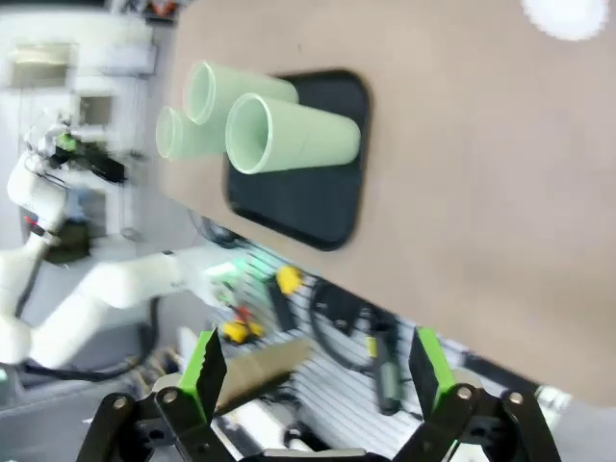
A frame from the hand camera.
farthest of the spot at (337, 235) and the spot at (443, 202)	spot at (337, 235)
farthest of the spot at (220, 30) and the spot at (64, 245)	spot at (64, 245)
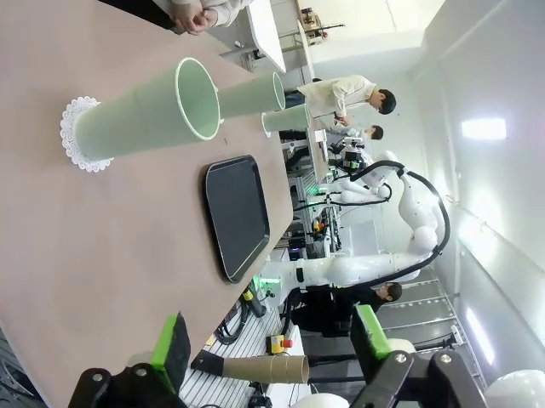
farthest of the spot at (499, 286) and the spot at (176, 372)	spot at (499, 286)
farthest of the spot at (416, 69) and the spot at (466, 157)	spot at (416, 69)
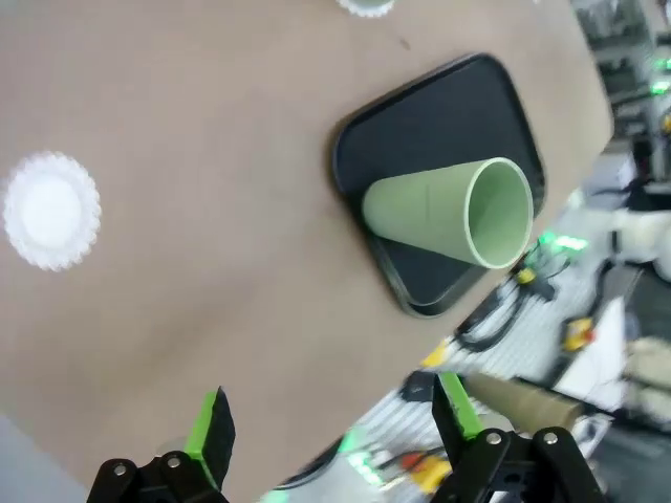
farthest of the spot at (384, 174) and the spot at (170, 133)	spot at (384, 174)
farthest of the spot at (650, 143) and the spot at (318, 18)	spot at (650, 143)
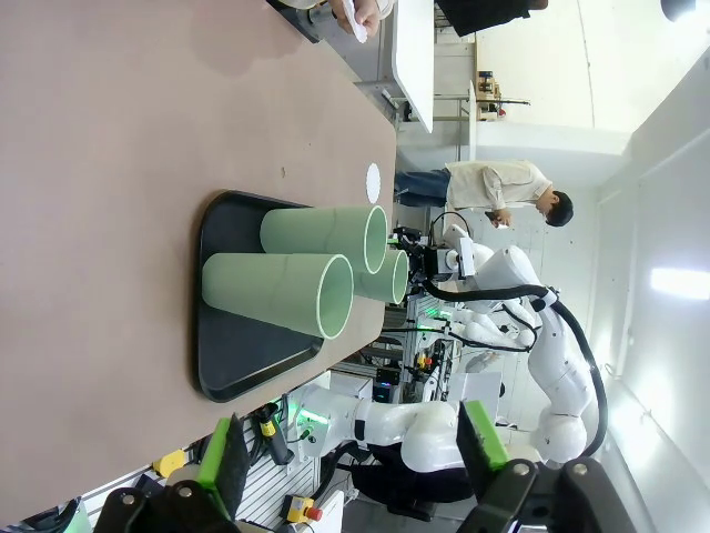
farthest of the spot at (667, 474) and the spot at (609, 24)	spot at (609, 24)
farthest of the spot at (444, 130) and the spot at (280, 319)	spot at (444, 130)
